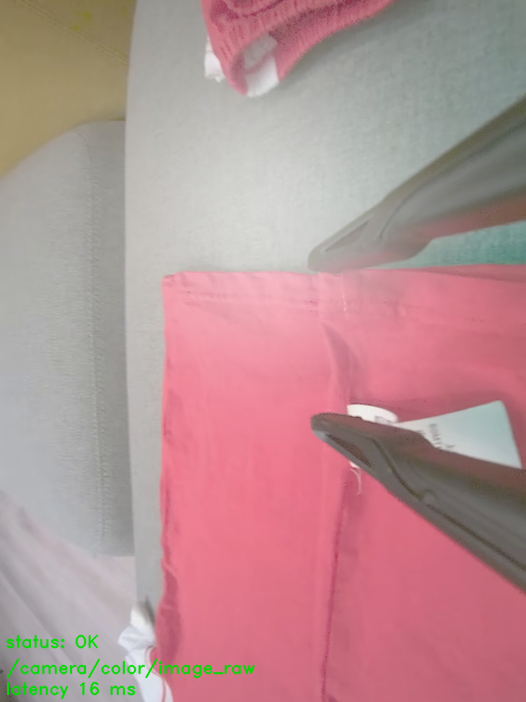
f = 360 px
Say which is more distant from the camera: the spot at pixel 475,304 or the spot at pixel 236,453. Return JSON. {"value": "spot at pixel 236,453"}
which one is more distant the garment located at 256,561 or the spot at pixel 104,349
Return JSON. {"value": "spot at pixel 104,349"}
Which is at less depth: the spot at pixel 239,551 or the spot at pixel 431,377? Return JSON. {"value": "spot at pixel 431,377"}
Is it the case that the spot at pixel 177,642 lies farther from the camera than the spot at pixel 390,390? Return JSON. {"value": true}
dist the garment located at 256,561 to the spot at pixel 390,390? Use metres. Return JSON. {"value_m": 0.127}
